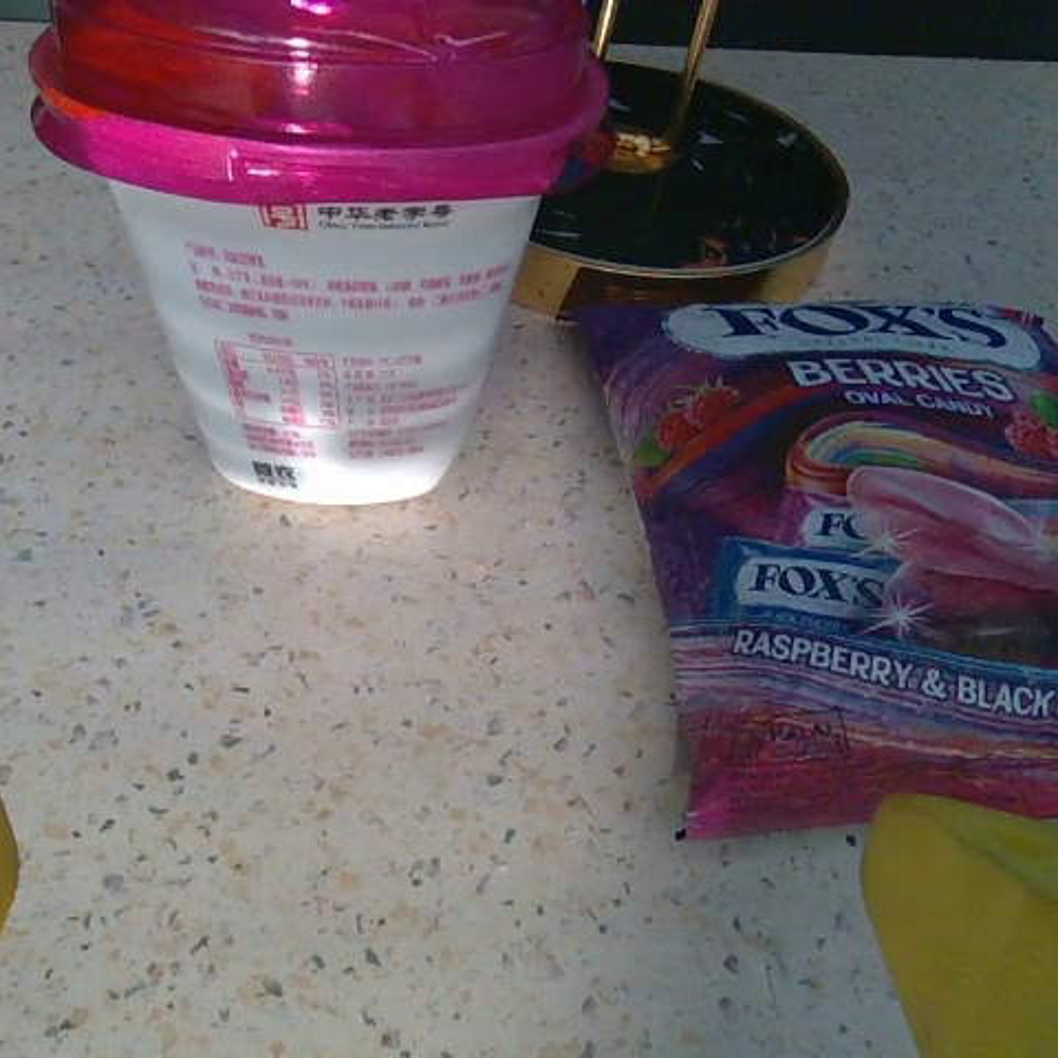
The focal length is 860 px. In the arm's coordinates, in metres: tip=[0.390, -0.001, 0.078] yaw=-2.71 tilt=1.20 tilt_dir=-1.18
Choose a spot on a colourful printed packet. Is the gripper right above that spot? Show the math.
Colourful printed packet: pixel (880, 490)
Where the gripper would land: (404, 998)
Error right in the picture ≈ 0.092 m
Error up in the picture ≈ 0.085 m
Picture right, in the arm's axes = (cos(yaw), sin(yaw)) = (cos(-2.71), sin(-2.71)) = (-0.908, -0.418)
Picture up, in the arm's axes = (-sin(yaw), cos(yaw)) = (0.418, -0.908)
Move = error right · picture right + error up · picture up = 0.092 · (-0.908, -0.418) + 0.085 · (0.418, -0.908) = (-0.048, -0.116) m
Goal = tip + move = (0.390, -0.001) + (-0.048, -0.116) = (0.342, -0.117) m
Distance to move = √((-0.048)² + (-0.116)²) = 0.126 m
Lined up (within 0.02 m)? 0.126 ≥ 0.02, so no
